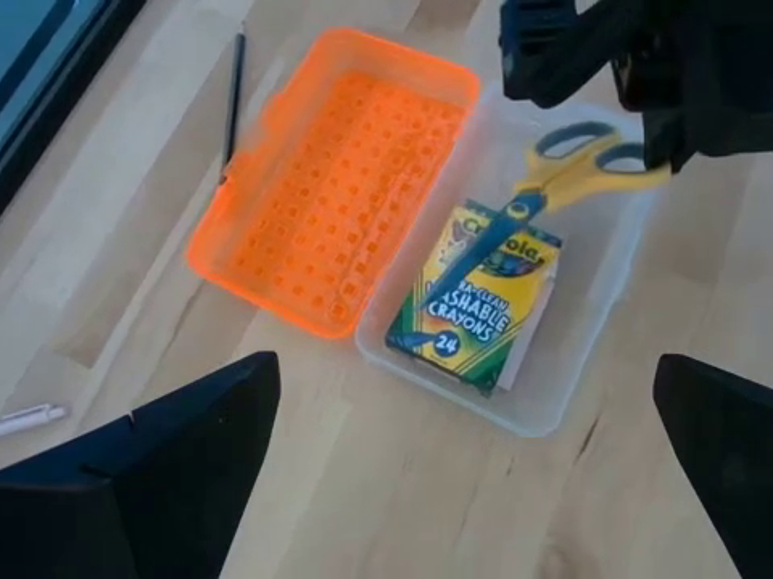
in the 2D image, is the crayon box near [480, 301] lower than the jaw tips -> no
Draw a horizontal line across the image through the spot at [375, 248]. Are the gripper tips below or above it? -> below
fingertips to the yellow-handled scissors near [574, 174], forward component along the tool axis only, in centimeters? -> 19.6 centimeters
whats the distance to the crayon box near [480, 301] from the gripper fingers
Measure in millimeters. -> 206 millimeters
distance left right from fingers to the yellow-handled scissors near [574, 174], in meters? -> right by 0.076 meters
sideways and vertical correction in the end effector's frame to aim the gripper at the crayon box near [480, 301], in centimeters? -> right by 2.7 centimeters, down by 5.5 centimeters
